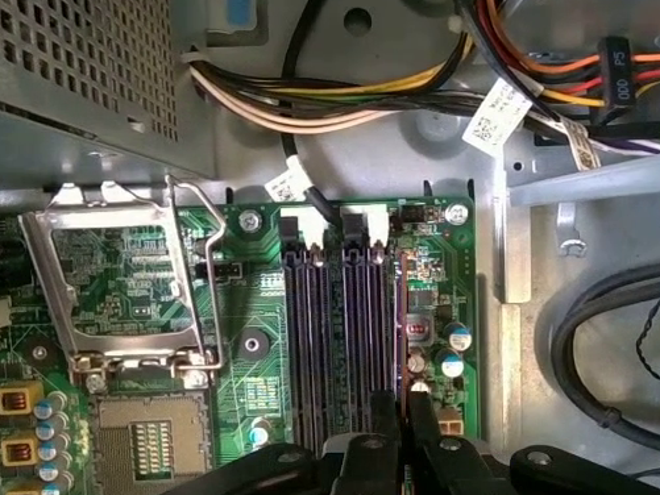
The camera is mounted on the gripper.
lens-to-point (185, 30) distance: 17 cm
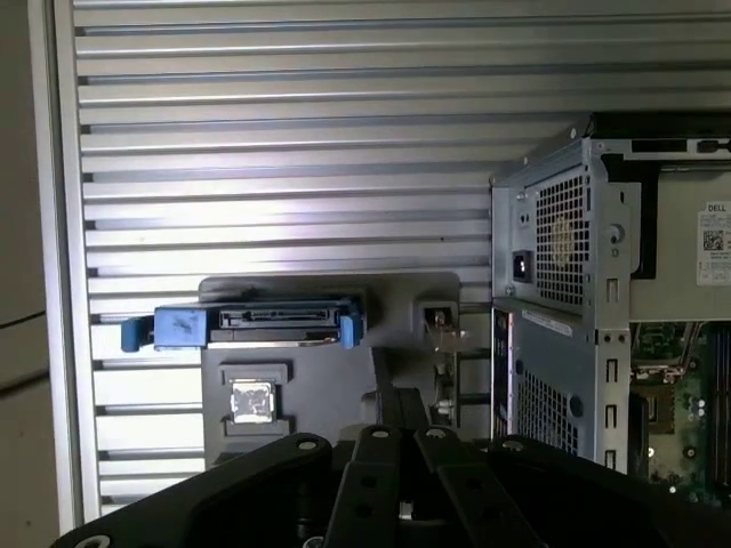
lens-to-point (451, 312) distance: 34 cm
